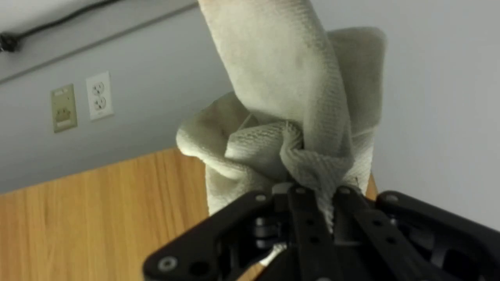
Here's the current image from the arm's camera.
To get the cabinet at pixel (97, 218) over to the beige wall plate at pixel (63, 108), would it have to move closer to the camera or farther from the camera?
Farther
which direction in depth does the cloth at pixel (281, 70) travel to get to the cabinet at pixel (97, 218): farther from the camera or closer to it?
Farther
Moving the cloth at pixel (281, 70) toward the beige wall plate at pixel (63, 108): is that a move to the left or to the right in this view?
Left
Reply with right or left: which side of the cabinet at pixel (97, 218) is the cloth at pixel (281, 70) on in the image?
Right
